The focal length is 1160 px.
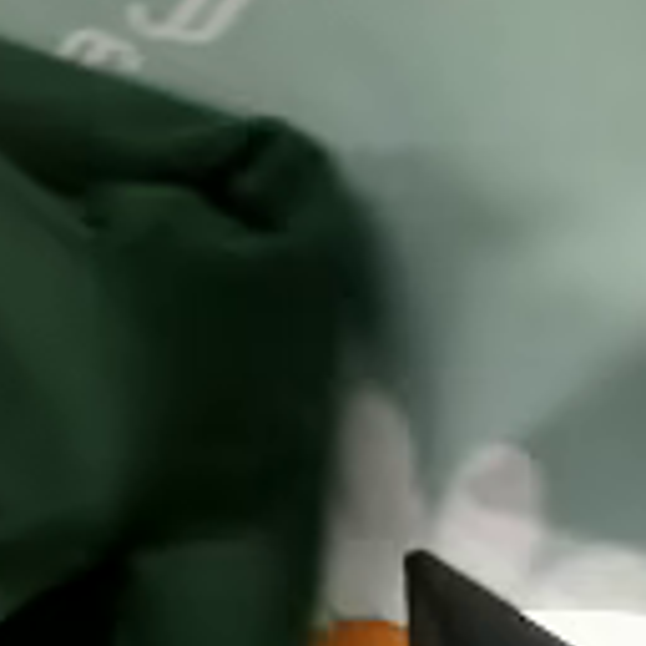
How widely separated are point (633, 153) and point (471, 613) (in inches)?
2.68

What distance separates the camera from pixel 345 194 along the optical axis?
17.4cm

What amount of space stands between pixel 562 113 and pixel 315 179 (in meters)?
0.04

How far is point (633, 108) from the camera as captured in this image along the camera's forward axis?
141 mm

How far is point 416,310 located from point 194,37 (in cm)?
5.5

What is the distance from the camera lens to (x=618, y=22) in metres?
0.14

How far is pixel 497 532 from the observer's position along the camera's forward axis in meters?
0.18

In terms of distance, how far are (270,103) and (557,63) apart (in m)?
0.05

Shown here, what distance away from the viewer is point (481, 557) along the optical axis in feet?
0.61

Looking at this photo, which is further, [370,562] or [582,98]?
[370,562]

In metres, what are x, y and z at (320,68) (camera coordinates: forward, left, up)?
(0.167, 0.000, 0.037)

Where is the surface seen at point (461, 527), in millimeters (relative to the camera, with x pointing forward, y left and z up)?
(185, -22, -33)

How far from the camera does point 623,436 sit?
160mm

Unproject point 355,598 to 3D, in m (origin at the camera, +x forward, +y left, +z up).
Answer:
(0.208, -0.006, -0.050)

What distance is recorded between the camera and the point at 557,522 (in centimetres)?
17.3

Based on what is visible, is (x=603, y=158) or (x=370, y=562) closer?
(x=603, y=158)

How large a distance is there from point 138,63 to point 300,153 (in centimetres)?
3.7

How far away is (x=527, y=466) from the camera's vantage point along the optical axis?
0.566ft

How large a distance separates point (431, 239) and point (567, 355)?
0.03 meters

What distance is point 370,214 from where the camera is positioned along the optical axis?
6.78 inches
